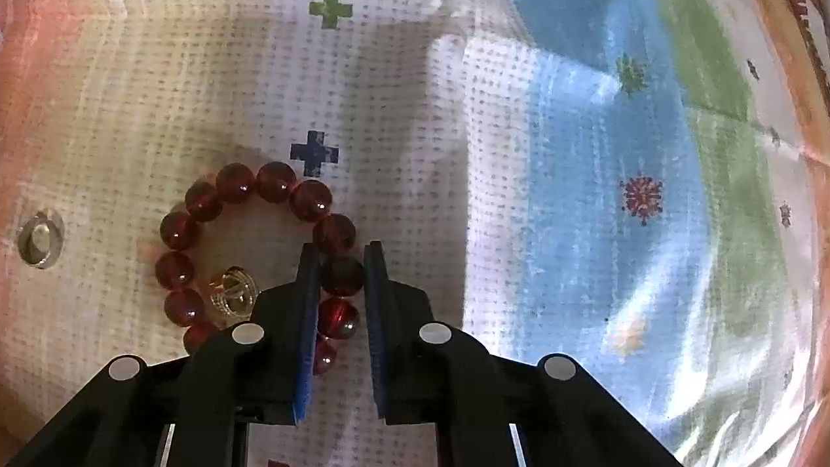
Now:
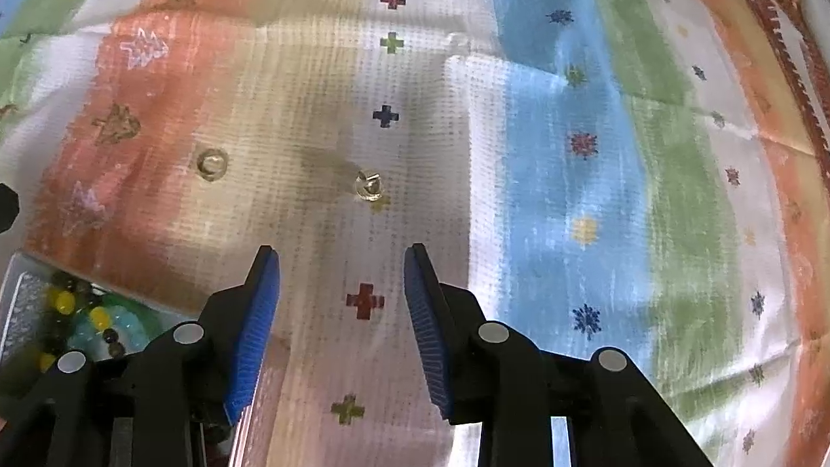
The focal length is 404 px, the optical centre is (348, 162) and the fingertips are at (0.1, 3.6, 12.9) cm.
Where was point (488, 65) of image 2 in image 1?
[503, 55]
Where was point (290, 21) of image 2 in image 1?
out of view
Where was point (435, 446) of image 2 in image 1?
out of view
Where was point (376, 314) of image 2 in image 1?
out of view
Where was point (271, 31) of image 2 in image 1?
out of view
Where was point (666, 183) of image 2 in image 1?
[727, 241]
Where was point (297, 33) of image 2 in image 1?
out of view
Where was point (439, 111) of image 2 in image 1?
[414, 149]
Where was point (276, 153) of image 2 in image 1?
[128, 224]
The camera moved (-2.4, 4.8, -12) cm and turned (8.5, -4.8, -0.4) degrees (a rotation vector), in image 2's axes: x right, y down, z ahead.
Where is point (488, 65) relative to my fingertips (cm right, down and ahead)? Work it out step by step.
In image 1: (503, 55)
Lens distortion: small
Without the rotation = (503, 55) rotated by (-8.5, 4.8, 0.4) degrees = (539, 116)
Disparity in x = 539 − 488 = 51 px
Pixels from centre = 539 − 348 = 191 px
Depth = (focal length × move right − pixels from centre × move ahead) / disparity = (404 × (-2.4) − 191 × (-12)) / 51 = (-969.6 − (-2292)) / 51 = 1322.4 / 51 = 25.9 cm
Right of the camera ≈ 9.6 cm
Down from the camera ≈ -6.6 cm
From the fingertips = (right, down, depth) − fingertips = (9.6, -6.6, 25.9) − (0.1, 3.6, 12.9) = (9.5, -10.2, 13.0) cm
Is that point where the fingertips would close? no
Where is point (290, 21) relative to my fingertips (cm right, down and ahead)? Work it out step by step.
In image 1: out of view, so can't triangulate
Depth by eye ≈ 28.5 cm
Right of the camera ≈ -4.3 cm
Down from the camera ≈ -10.4 cm
From the fingertips = (right, down, depth) − fingertips = (-4.3, -10.4, 28.5) − (0.1, 3.6, 12.9) = (-4.4, -14.0, 15.6) cm
Is that point where the fingertips would close? no
